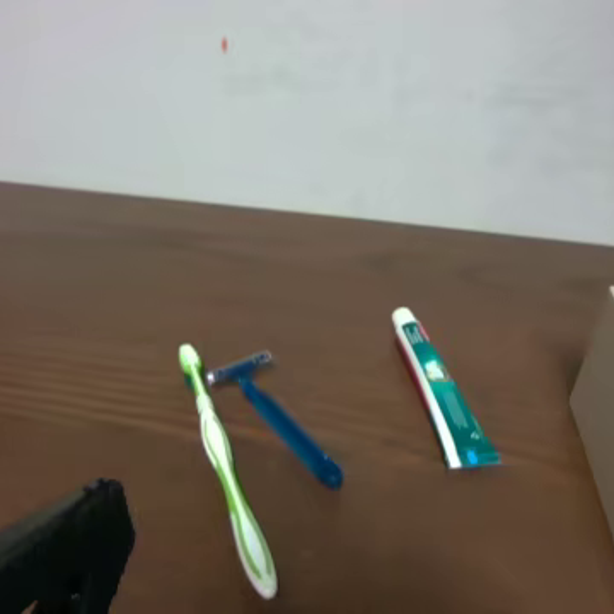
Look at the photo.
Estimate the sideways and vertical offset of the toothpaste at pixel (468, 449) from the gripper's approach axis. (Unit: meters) Right by 0.052 metres / down by 0.143 metres
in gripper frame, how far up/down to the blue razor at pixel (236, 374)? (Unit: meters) Down by 0.131 metres
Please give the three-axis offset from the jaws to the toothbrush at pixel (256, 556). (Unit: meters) Left by 0.055 metres / down by 0.140 metres / forward by 0.105 metres
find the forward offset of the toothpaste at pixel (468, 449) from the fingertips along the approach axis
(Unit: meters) ~0.182 metres
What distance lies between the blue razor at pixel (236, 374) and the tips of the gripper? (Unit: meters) ~0.291 metres
